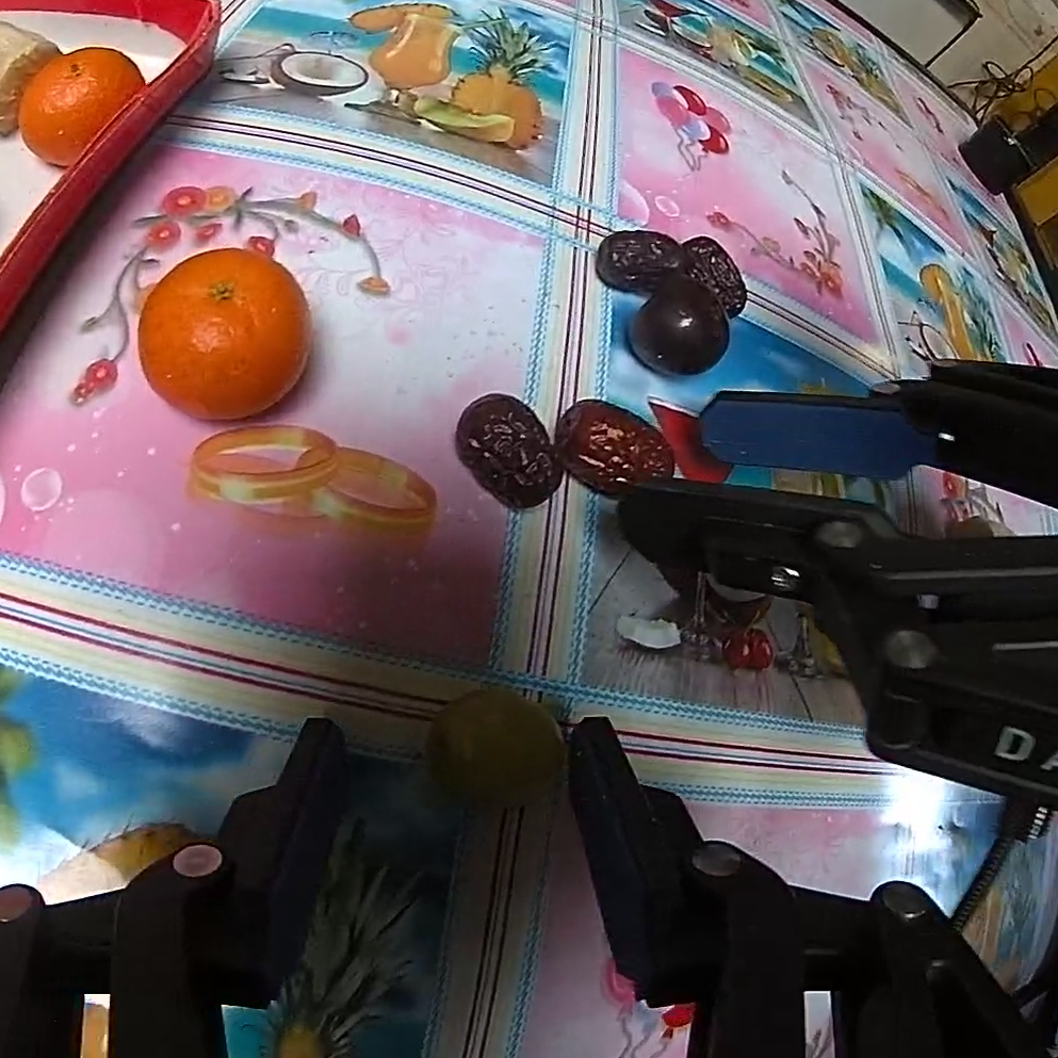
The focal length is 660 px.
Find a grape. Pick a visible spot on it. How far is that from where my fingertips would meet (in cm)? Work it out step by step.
Where the fingertips would meet: pixel (453, 735), depth ≈ 13.1 cm
Grape: pixel (493, 746), depth ≈ 11.8 cm
Ahead = object depth - fingertip depth = 11.8 - 13.1 = -1.3 cm
Right of the fingertips ≈ 0.7 cm
Down from the fingertips ≈ -0.1 cm
Distance = √(ahead² + right² + down²) = √((-1.3)² + 0.7² + (-0.1)²) = 1.5 cm
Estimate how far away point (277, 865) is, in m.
0.08
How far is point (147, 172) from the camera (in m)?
0.15
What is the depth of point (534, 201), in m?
0.18
